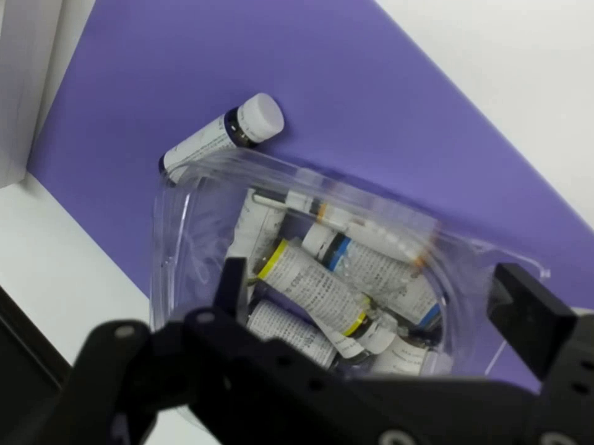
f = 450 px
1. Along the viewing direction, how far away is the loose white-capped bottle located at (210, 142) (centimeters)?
23.8 cm
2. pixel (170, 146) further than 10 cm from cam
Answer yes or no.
Yes
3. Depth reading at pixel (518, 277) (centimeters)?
14.5 cm
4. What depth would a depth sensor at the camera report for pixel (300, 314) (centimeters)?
28.5 cm
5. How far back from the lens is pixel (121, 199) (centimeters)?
31.7 cm
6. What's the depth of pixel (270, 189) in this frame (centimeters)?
23.8 cm
